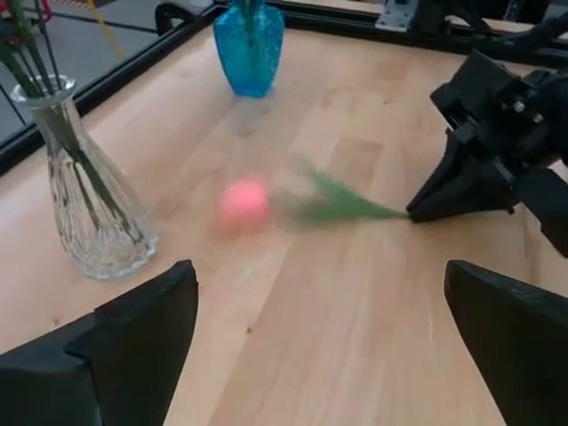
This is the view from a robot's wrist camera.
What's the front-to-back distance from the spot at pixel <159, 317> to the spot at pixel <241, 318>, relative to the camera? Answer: About 19.0 cm.
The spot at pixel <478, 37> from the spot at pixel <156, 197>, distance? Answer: About 55.0 cm.
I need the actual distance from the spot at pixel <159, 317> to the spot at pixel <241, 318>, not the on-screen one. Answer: About 19.8 cm.
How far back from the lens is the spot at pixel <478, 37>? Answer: About 59.7 cm.
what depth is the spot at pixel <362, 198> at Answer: About 36.4 cm.
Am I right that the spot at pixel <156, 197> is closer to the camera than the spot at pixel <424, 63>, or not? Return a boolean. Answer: True
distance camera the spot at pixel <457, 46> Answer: About 59.3 cm.
